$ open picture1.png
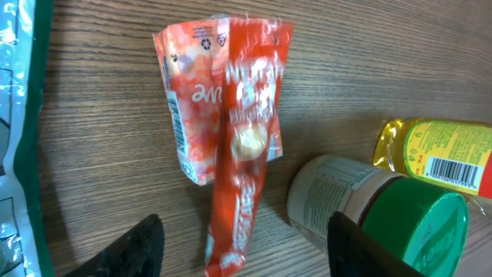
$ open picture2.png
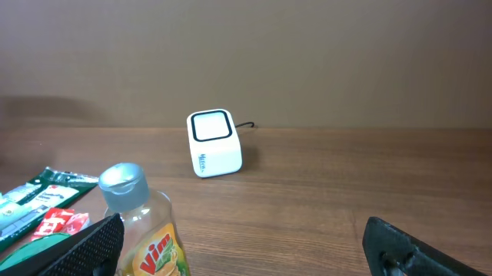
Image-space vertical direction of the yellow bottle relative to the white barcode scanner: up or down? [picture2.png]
Down
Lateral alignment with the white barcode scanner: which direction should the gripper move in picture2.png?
Left
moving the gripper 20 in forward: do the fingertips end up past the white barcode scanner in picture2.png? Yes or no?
Yes
